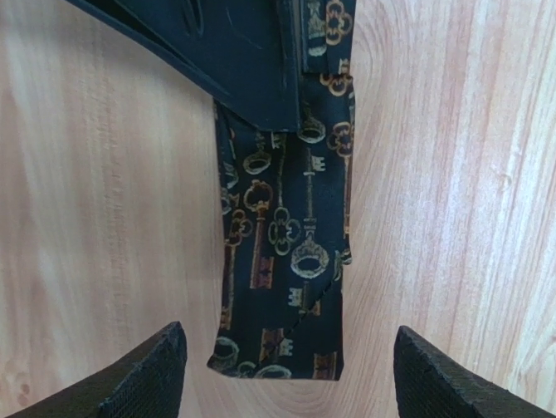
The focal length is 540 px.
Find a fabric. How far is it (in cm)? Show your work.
Pixel: (285, 169)
Opposite edges: (219, 171), (350, 175)
Apparent span = √((350 - 219)² + (175 - 171)²) = 131 px
True span ≈ 3.9 cm
Distance = focal length × true span / apparent span = 540 × 3.9 / 131 = 16.1 cm
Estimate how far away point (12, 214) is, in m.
0.172
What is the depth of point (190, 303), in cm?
18.3
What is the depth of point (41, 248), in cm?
17.6
